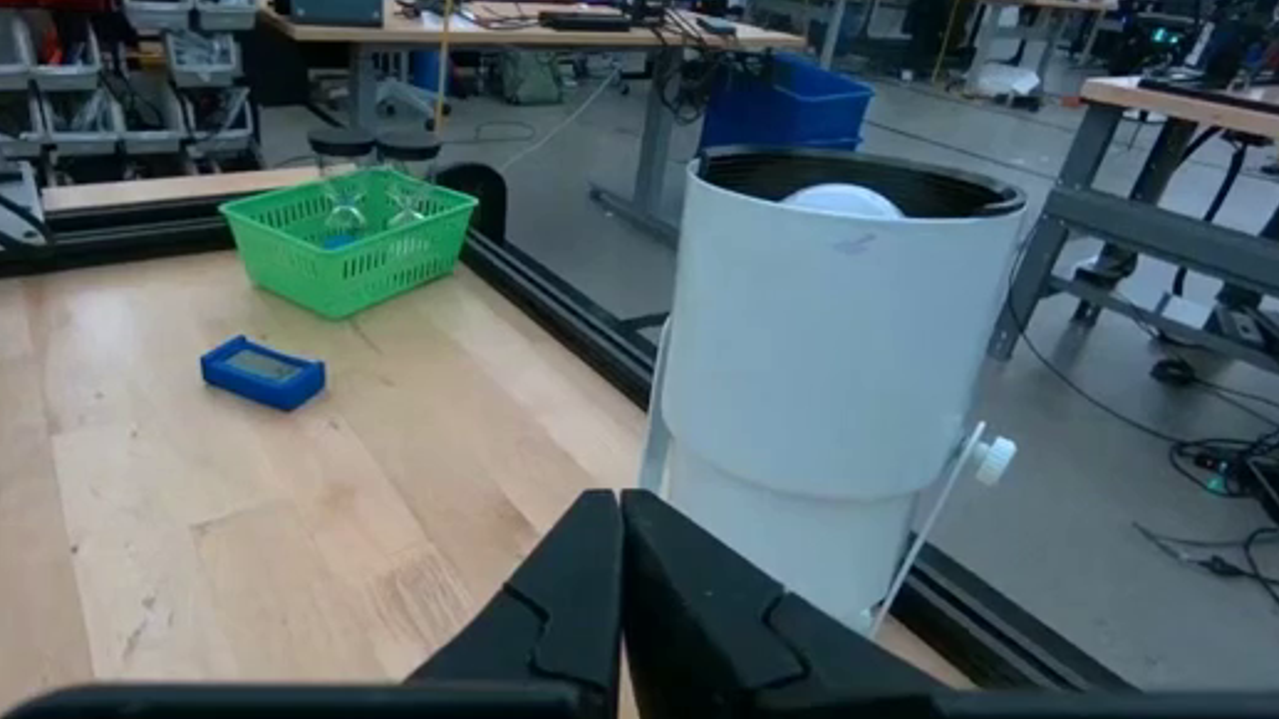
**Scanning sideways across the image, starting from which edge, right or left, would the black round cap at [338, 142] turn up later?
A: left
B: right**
B

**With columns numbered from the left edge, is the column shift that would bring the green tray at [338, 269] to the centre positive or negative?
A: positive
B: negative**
A

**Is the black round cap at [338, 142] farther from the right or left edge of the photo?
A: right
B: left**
A

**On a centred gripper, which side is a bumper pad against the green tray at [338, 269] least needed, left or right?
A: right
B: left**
A

